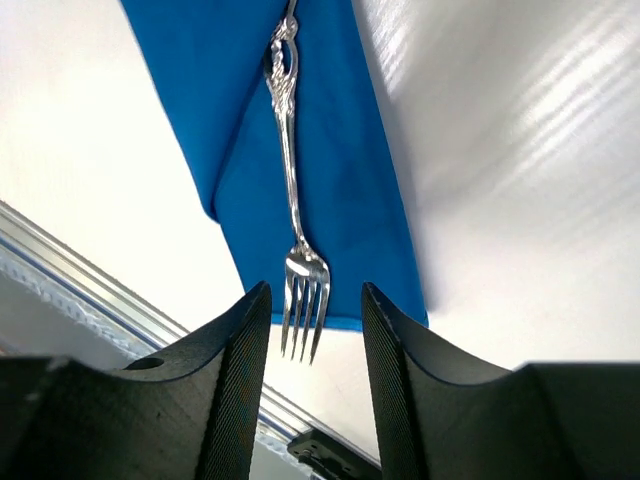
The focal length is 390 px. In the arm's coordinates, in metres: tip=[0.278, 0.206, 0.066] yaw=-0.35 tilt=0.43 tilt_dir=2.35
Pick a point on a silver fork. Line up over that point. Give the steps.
Silver fork: at (307, 275)
Spot straight below the gripper: (352, 220)
Offset right in the picture ≈ -0.021 m
Offset up in the picture ≈ -0.039 m
Picture right, in the arm's axes = (cos(yaw), sin(yaw)) = (cos(-0.35), sin(-0.35)) = (0.939, -0.343)
Picture up, in the arm's axes = (-sin(yaw), cos(yaw)) = (0.343, 0.939)
Move = offset right × picture right + offset up × picture up = -0.021 × (0.939, -0.343) + (-0.039) × (0.343, 0.939) = (-0.033, -0.029) m
Goal = tip + move = (0.278, 0.206) + (-0.033, -0.029) = (0.245, 0.177) m
Length of the move = √((-0.033)² + (-0.029)²) = 0.044 m
Lined up already (within 0.02 m)? 0.044 ≥ 0.02, so no
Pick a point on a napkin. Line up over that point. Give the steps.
Napkin: at (201, 45)
Spot straight below the gripper: (352, 220)
Offset right in the picture ≈ -0.064 m
Offset up in the picture ≈ 0.070 m
Picture right, in the arm's axes = (cos(yaw), sin(yaw)) = (cos(-0.35), sin(-0.35)) = (0.939, -0.343)
Picture up, in the arm's axes = (-sin(yaw), cos(yaw)) = (0.343, 0.939)
Move = offset right × picture right + offset up × picture up = -0.064 × (0.939, -0.343) + 0.070 × (0.343, 0.939) = (-0.036, 0.088) m
Goal = tip + move = (0.278, 0.206) + (-0.036, 0.088) = (0.242, 0.294) m
Length of the move = √((-0.036)² + 0.088²) = 0.095 m
Lined up already (within 0.02 m)? 0.095 ≥ 0.02, so no
